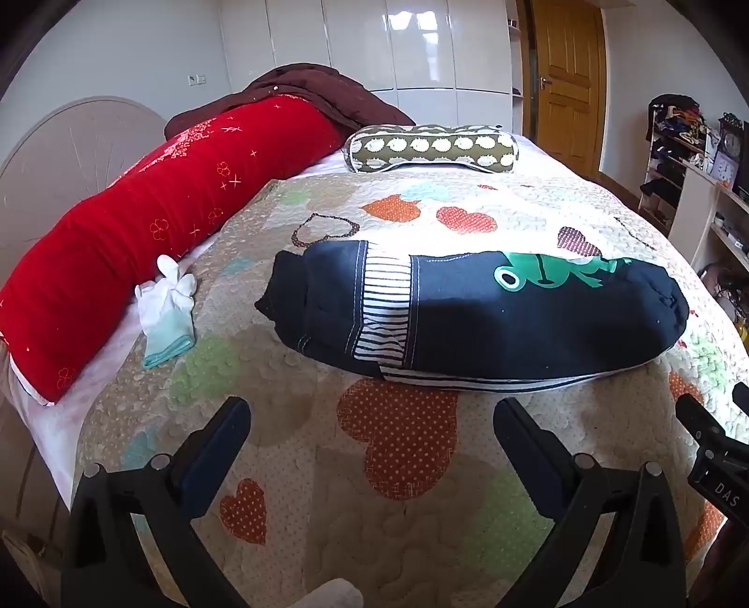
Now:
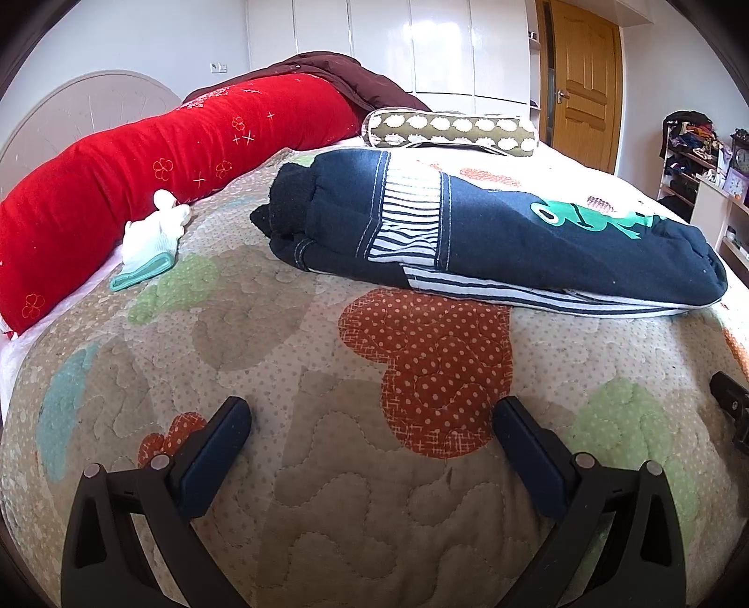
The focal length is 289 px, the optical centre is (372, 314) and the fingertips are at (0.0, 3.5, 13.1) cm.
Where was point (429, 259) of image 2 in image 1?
[398, 361]
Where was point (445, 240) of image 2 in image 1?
[412, 341]
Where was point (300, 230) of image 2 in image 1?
[300, 328]
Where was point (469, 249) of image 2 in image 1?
[431, 346]
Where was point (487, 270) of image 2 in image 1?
[442, 366]
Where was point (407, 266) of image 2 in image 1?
[383, 365]
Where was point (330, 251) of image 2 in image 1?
[325, 347]
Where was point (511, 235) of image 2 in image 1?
[465, 330]
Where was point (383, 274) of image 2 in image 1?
[365, 369]
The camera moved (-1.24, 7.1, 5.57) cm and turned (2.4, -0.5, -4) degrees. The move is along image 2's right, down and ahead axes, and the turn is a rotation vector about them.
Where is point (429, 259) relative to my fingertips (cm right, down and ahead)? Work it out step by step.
Match in image 1: (398, 361)
Lens distortion: small
Corrected for the turn = (398, 361) rotated by (-2.4, 0.5, 4) degrees = (397, 375)
Parallax in y = 375 - 259 = 116 px
Pixels from centre = 375 - 314 = 61 px
Depth = (focal length * move down - pixels from centre * move ahead) / parallax = (289 * 7.1 - 61 * 5.57) / 116 = (2051.9 - 339.77) / 116 = 1712.13 / 116 = 14.8 cm
Right of the camera = (x - centre x) * depth / focal length = (429 - 372) * 14.8 / 289 = 2.9 cm
Down from the camera = (y - centre y) * depth / focal length = (259 - 314) * 14.8 / 289 = -2.8 cm
Offset = (right, down, depth) - fingertips = (2.9, -2.8, 14.8) - (0.0, 3.5, 13.1) = (2.9, -6.3, 1.7) cm
Would the fingertips close on that exact spot? no
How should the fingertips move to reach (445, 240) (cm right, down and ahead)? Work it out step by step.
Match in image 1: (412, 341)
Lens distortion: small
Corrected for the turn = (412, 341) rotated by (-2.4, 0.5, 4) degrees = (412, 356)
Parallax in y = 356 - 240 = 116 px
Pixels from centre = 356 - 314 = 42 px
Depth = (focal length * move down - pixels from centre * move ahead) / parallax = (289 * 7.1 - 42 * 5.57) / 116 = (2051.9 - 233.94) / 116 = 1817.96 / 116 = 15.7 cm
Right of the camera ~ 4.2 cm
Down from the camera ~ -4.2 cm
Offset = (right, down, depth) - fingertips = (4.2, -4.2, 15.7) - (0.0, 3.5, 13.1) = (4.2, -7.7, 2.6) cm
Would the fingertips close on that exact spot? no
